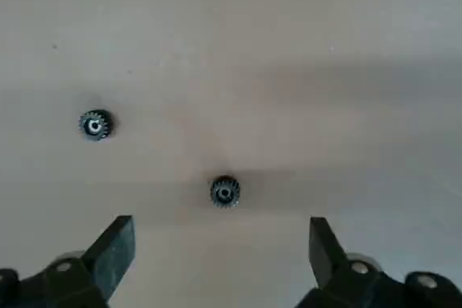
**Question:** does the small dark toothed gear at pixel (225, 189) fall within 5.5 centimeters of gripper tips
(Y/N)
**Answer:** N

